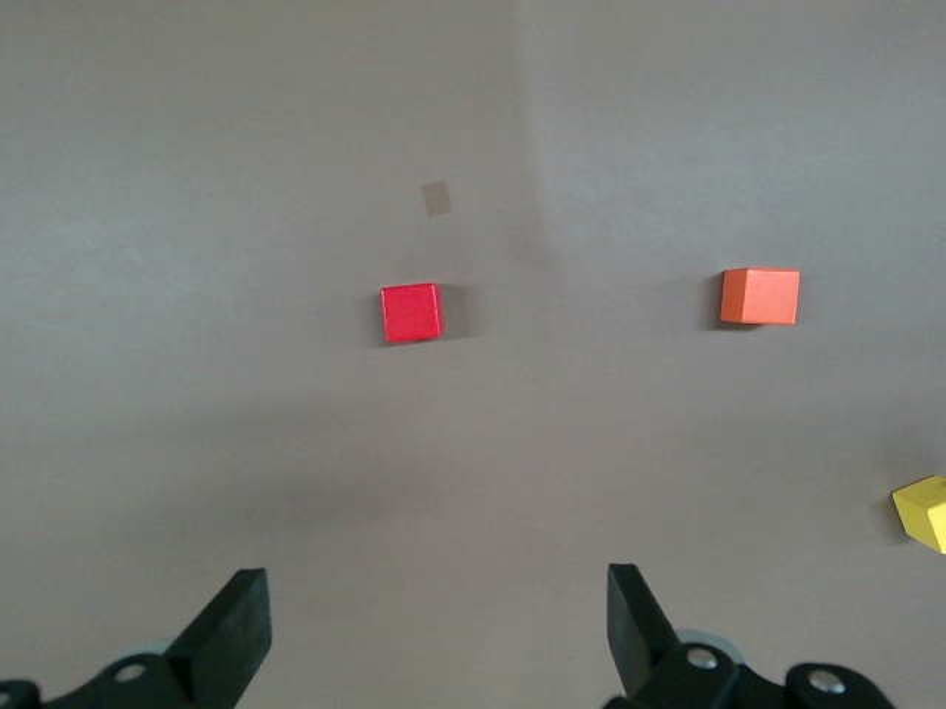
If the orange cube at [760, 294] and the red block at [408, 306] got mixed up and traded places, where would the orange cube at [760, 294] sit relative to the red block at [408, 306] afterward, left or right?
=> Left
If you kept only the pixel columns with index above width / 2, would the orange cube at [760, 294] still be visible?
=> Yes
